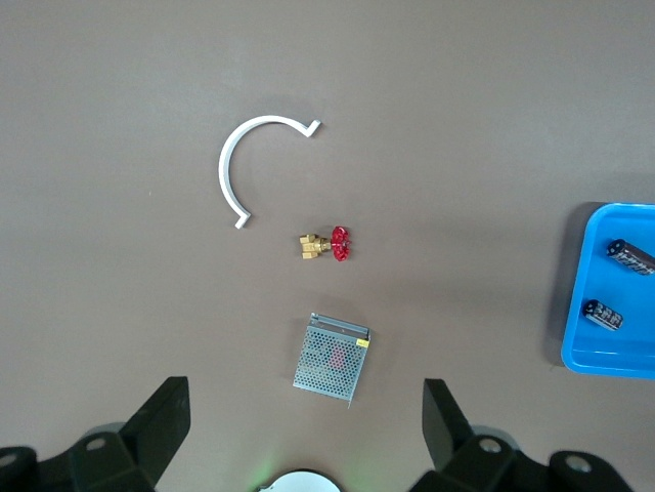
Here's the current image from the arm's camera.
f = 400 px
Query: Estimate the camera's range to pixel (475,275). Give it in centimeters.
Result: 61.8 centimeters
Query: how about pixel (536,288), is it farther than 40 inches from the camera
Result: no
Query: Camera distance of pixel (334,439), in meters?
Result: 0.697 meters
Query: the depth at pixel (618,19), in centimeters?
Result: 53.0 centimeters
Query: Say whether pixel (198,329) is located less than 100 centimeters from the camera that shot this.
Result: yes
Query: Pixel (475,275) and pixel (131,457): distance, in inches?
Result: 23.1 inches
